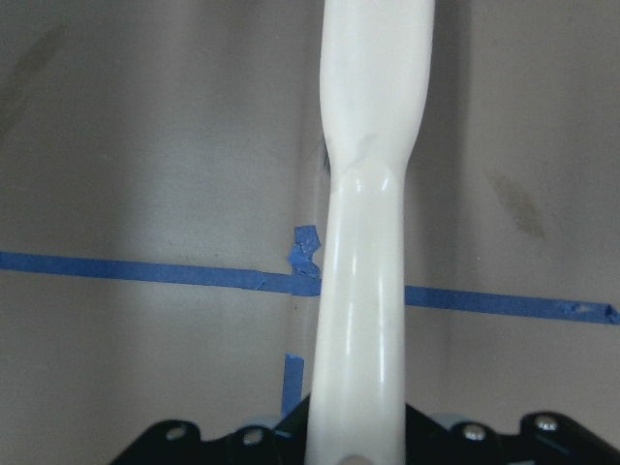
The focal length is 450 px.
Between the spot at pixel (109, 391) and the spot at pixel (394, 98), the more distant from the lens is the spot at pixel (109, 391).
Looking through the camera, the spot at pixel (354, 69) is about 6.1in away.
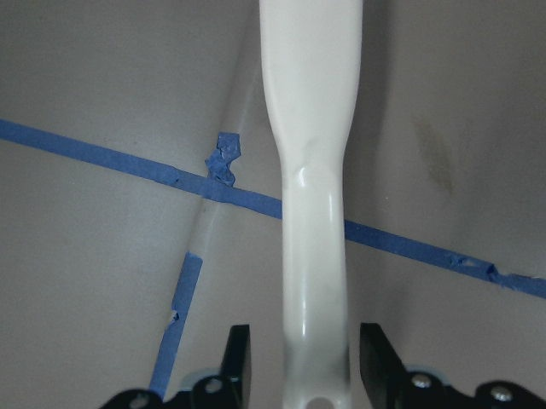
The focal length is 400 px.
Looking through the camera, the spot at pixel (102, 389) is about 8.9in away.
